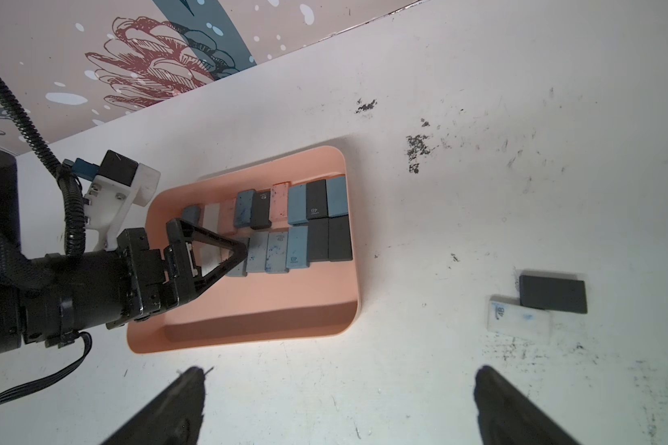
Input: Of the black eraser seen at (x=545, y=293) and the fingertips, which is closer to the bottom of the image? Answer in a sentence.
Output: The fingertips are closer to the bottom edge than the black eraser seen at (x=545, y=293).
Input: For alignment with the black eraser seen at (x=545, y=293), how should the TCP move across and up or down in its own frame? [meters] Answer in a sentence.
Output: The sideways and vertical offset from the gripper's axis to the black eraser seen at (x=545, y=293) is 0.172 meters right and 0.061 meters down.
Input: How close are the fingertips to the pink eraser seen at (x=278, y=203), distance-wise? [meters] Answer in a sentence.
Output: The pink eraser seen at (x=278, y=203) lies roughly 0.262 meters from the fingertips.
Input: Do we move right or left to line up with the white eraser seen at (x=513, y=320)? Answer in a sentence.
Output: Horizontally, the white eraser seen at (x=513, y=320) is offset from the gripper to the right.
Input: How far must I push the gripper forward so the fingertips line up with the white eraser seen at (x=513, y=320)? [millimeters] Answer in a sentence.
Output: Depth-wise, along the approach, the white eraser seen at (x=513, y=320) lies in front of the fingers by 111 millimeters.
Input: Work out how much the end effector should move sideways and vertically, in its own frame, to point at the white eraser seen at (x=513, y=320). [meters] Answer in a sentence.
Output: To line the gripper up with the white eraser seen at (x=513, y=320) in its own frame, it should move 0.145 meters right and 0.081 meters down.
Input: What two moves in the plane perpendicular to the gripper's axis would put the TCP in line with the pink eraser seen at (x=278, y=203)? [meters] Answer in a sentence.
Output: To center the pink eraser seen at (x=278, y=203) on the tool axis, the gripper moves 0.077 meters left and 0.038 meters down.
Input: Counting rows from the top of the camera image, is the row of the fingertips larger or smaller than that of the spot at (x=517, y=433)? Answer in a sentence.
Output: The row number is smaller for the fingertips.
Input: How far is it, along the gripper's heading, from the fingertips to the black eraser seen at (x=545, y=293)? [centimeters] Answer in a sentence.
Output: Along the gripper's pointing direction, the black eraser seen at (x=545, y=293) lies ahead of the fingertips by 12.0 centimeters.
